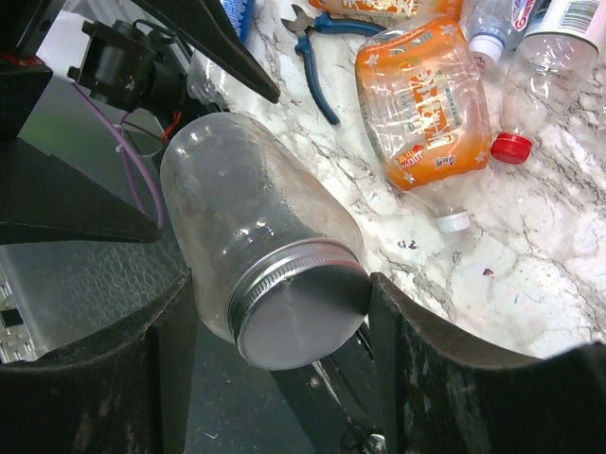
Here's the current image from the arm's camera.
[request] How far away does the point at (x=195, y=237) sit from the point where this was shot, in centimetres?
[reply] 14.7
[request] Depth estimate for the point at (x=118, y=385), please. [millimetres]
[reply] 63
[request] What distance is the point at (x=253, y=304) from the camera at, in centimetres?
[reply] 11.5
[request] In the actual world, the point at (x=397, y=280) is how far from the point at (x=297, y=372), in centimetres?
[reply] 16.6
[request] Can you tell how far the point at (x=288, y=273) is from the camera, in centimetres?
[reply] 11.4
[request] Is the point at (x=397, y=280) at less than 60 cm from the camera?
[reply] Yes.
